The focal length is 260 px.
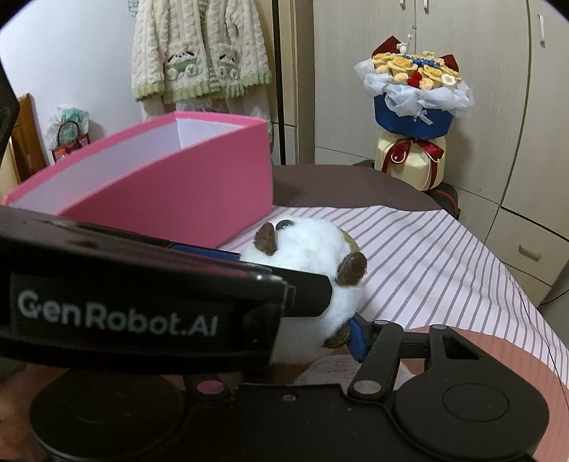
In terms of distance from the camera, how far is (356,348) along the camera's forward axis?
0.11 metres

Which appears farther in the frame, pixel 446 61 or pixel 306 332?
pixel 446 61

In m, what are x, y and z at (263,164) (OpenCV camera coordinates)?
(-0.025, -0.091, 0.264)

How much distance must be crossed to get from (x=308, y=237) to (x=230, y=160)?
151 millimetres

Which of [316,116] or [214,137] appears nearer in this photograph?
[214,137]

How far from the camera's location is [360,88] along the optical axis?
2.350ft

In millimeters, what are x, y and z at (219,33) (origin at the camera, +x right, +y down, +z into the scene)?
(-265, -845, 738)

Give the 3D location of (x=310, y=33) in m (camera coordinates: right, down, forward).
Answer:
(0.097, -0.935, 0.843)

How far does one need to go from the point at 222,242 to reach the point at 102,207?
0.13 meters

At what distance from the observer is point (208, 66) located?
0.79 m

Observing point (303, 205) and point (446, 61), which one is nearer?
point (303, 205)

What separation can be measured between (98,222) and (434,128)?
616 millimetres

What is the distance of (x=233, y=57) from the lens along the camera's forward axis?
0.85m

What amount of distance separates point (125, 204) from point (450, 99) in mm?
574

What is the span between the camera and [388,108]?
18.14 inches

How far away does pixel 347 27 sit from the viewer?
0.60 metres

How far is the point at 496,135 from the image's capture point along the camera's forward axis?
52.4 centimetres

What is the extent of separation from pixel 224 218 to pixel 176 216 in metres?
0.06

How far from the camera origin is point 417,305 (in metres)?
0.20

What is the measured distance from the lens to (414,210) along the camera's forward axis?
32.1cm

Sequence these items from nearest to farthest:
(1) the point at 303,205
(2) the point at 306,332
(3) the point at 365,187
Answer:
(2) the point at 306,332
(1) the point at 303,205
(3) the point at 365,187

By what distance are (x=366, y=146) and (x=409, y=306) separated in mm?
771

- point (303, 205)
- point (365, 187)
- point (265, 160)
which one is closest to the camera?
point (265, 160)
